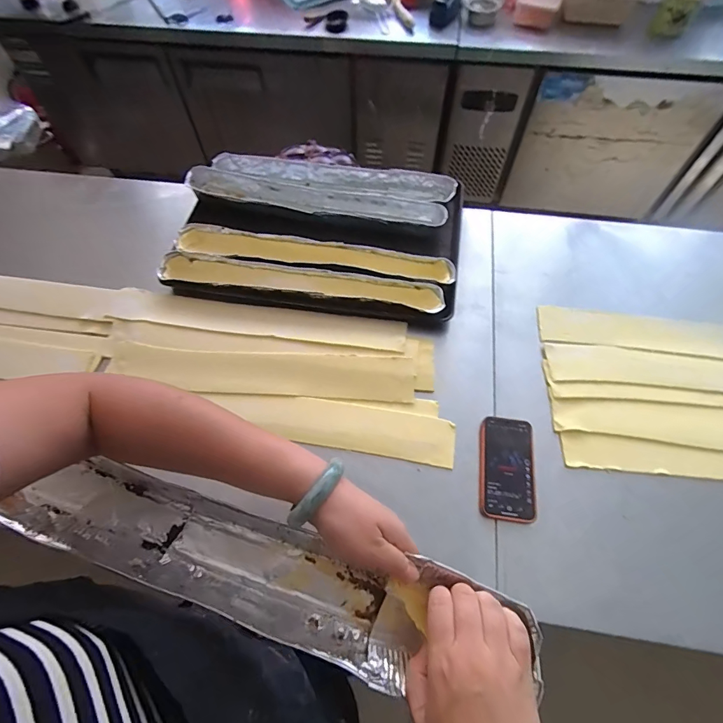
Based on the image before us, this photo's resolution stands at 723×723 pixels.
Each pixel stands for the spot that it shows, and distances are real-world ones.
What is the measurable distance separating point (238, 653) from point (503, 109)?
1895 mm

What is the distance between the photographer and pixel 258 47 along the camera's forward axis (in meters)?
1.467

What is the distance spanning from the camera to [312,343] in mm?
736

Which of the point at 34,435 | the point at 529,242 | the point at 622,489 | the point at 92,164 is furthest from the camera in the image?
the point at 92,164

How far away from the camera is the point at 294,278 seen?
2.556ft

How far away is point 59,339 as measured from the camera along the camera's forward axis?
76.6 cm

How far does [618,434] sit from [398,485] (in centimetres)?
38.1

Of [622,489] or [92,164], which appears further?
[92,164]

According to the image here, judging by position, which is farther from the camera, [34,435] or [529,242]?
[529,242]

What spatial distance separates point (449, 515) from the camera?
60.6 cm

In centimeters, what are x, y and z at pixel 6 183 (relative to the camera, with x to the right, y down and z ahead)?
(-89.2, -44.7, 98.6)

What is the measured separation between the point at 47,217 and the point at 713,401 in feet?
5.060

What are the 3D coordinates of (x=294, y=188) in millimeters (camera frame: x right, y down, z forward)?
(-163, -423, 959)

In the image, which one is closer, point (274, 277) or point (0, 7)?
point (274, 277)

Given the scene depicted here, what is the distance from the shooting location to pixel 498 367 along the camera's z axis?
72.5cm

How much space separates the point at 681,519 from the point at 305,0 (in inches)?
76.92

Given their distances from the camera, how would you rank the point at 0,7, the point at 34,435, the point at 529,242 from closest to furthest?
the point at 34,435, the point at 529,242, the point at 0,7

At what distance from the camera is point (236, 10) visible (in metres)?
1.776

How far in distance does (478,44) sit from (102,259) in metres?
1.548

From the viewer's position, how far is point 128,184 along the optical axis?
95.4cm

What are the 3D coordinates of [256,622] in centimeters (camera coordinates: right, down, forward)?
(-8.9, 22.2, 33.3)

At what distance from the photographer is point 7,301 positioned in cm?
79.0

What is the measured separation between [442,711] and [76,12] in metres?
1.937
